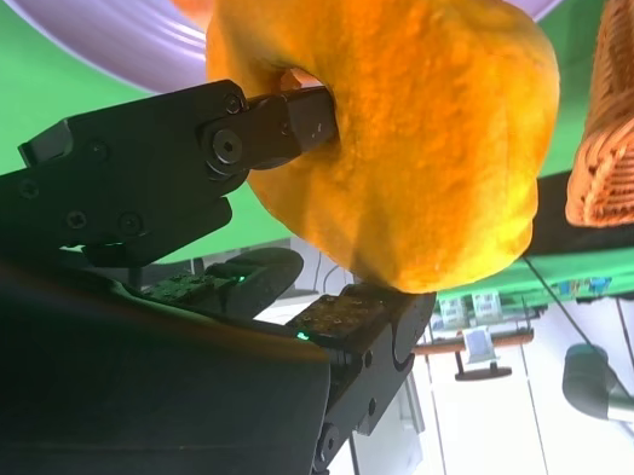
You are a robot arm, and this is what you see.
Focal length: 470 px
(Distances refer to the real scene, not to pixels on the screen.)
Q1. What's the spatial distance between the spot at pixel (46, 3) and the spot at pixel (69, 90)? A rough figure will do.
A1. Around 8 cm.

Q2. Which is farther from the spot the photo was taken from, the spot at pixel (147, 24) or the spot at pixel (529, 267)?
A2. The spot at pixel (529, 267).

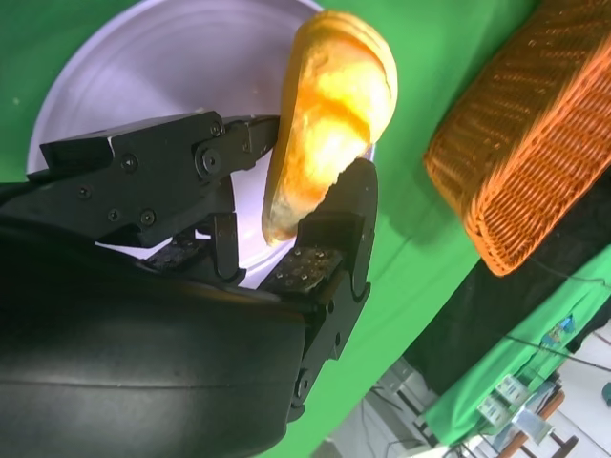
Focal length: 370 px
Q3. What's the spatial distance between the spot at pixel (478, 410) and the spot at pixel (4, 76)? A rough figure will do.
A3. Around 96 cm.

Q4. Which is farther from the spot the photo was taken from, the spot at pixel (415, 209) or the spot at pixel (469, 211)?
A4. The spot at pixel (415, 209).

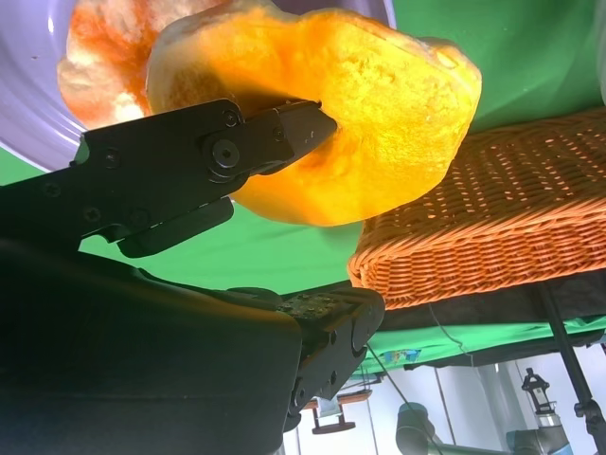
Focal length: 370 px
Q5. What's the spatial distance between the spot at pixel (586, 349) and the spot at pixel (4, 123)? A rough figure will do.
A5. Around 213 cm.

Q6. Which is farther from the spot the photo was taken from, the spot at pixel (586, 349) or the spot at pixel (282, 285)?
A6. The spot at pixel (586, 349).

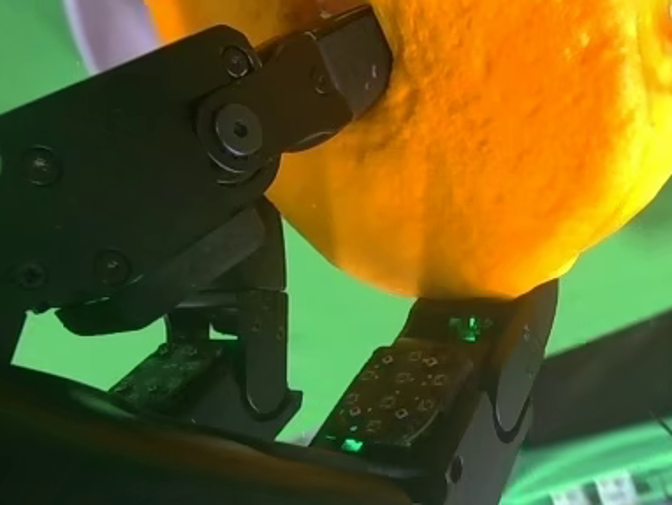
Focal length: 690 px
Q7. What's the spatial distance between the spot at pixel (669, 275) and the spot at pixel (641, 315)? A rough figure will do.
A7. Around 7 cm.

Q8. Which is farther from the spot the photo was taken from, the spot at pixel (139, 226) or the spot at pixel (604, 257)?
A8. The spot at pixel (604, 257).

